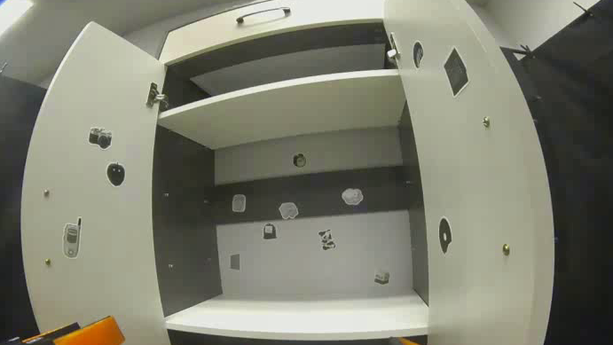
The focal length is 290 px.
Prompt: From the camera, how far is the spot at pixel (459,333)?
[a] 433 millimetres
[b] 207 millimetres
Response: [b] 207 millimetres

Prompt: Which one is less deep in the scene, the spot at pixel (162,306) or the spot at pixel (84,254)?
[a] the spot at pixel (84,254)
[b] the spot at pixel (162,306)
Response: [a] the spot at pixel (84,254)

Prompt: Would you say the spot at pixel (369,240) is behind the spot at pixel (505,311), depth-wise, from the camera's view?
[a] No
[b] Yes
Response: [b] Yes

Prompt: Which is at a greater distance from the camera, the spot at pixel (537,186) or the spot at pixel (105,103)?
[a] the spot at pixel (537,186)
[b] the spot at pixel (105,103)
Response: [b] the spot at pixel (105,103)

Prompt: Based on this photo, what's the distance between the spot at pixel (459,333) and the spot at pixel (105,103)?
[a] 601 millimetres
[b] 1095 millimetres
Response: [a] 601 millimetres

